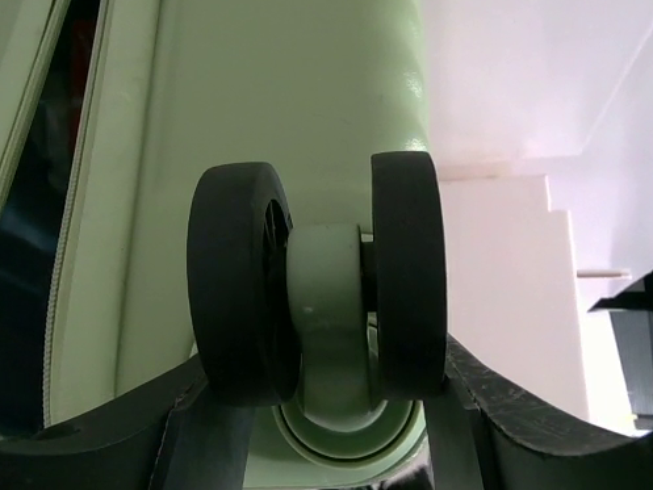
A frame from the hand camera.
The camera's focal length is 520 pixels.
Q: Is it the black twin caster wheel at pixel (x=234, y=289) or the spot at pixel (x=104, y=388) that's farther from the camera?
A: The spot at pixel (x=104, y=388) sits farther back.
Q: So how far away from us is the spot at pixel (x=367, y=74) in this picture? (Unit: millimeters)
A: Estimated at 181 millimeters.
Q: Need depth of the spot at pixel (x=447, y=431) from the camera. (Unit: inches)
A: The spot at pixel (x=447, y=431) sits about 4 inches away.
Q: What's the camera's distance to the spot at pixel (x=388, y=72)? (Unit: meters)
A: I'd estimate 0.18 meters.
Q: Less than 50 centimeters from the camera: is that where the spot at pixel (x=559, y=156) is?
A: No
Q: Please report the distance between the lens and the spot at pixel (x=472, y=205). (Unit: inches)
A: 40 inches.
